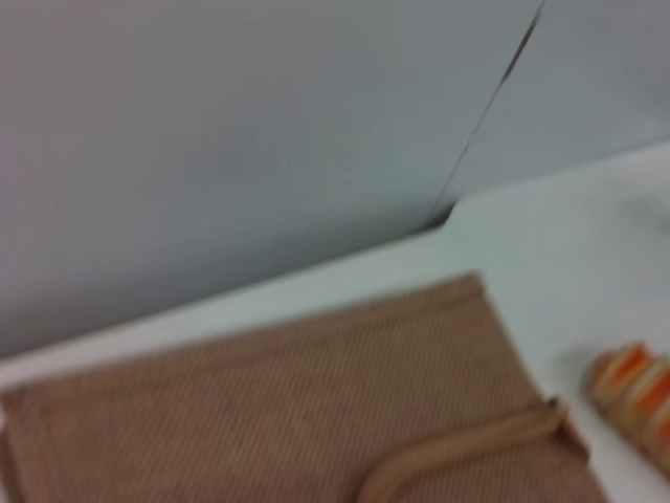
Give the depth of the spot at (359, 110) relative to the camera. About 0.354 metres.
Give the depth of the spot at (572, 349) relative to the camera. About 0.400 metres.
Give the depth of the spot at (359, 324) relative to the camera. About 0.360 metres.
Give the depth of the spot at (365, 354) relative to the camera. About 0.348 metres.
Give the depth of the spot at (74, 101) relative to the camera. About 0.249 metres.
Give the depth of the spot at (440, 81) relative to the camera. About 0.378 metres.
